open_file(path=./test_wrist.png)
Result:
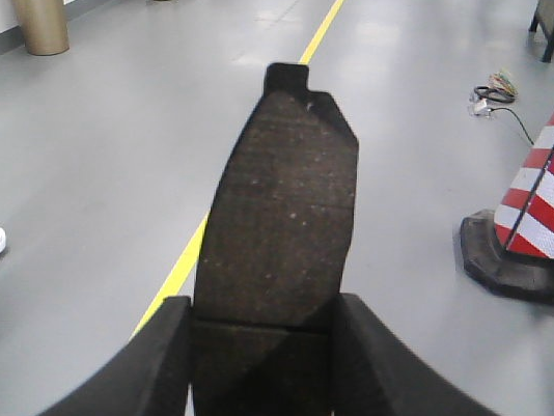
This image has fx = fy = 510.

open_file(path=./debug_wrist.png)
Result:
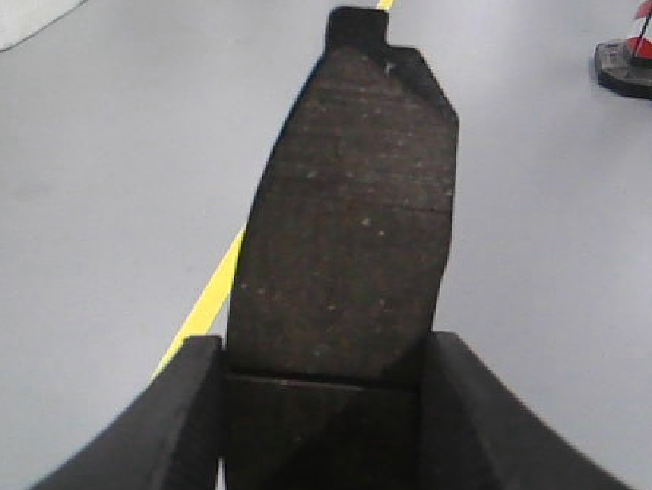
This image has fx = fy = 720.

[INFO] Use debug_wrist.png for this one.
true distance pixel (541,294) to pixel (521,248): 16 centimeters
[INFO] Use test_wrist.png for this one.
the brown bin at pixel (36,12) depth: 282 centimeters
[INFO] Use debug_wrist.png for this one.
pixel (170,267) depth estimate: 166 centimeters
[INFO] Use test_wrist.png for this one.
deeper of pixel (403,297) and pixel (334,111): pixel (403,297)
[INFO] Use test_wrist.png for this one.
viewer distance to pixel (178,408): 10 centimeters
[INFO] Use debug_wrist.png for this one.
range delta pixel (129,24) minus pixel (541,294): 114 centimeters
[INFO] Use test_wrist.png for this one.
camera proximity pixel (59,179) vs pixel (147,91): pixel (59,179)
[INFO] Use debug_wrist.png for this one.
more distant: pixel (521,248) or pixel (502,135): pixel (502,135)
